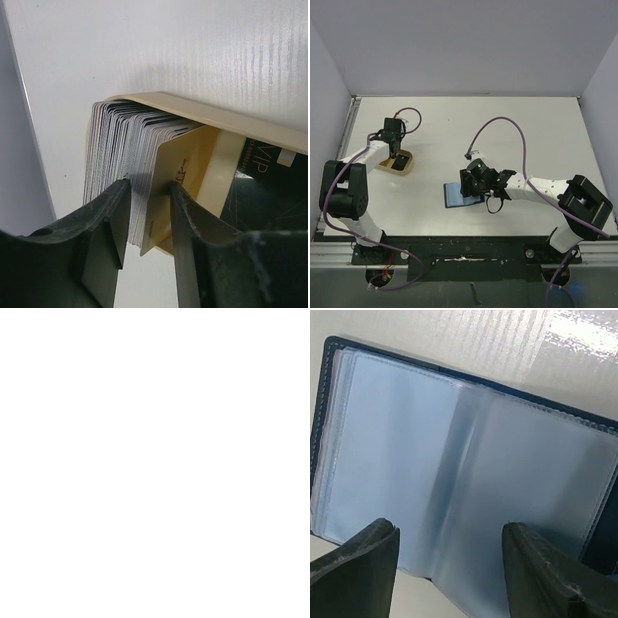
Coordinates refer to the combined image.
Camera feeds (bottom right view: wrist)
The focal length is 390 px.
Camera distance of the card holder at [468, 473]?
a. 0.037 m b. 0.080 m c. 0.173 m d. 0.373 m
Answer:
c
What distance separates point [381, 489] from the card holder at [468, 473]?
a. 0.114 m b. 0.042 m c. 0.069 m
Answer:
b
how far apart point [587, 404] and point [341, 353]
a. 0.238 m b. 0.024 m c. 0.051 m d. 0.111 m
Answer:
d
Say the depth of point [393, 323].
a. 0.182 m b. 0.085 m
Answer:
a
How far is point [381, 489] from where the picture was taken?
a. 0.063 m b. 0.307 m c. 0.107 m d. 0.181 m
Answer:
d
Estimate depth: point [495, 418].
a. 0.166 m b. 0.285 m
Answer:
a
Give me the range from the camera to point [487, 366].
a. 0.176 m b. 0.120 m
Answer:
a
How much distance separates the camera from point [587, 404]?
a. 0.121 m b. 0.170 m
Answer:
b
